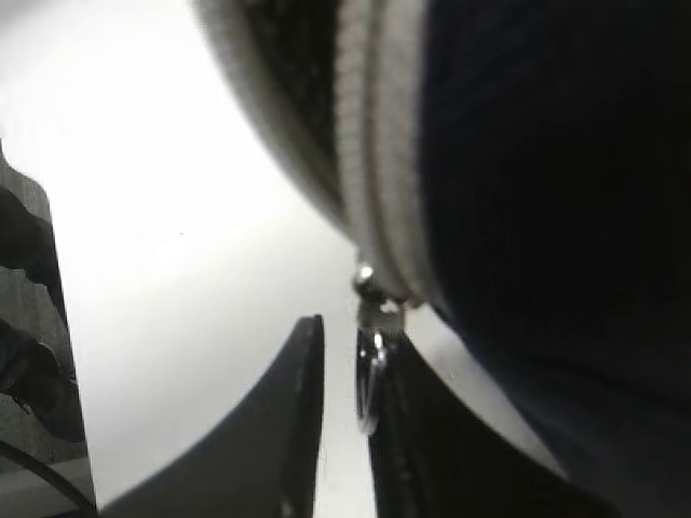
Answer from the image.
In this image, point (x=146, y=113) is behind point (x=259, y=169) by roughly 5 cm.
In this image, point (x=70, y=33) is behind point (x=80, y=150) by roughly 6 cm.
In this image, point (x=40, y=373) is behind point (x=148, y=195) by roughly 75 cm.
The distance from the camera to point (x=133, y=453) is 19 cm.
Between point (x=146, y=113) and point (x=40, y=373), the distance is 92 cm.
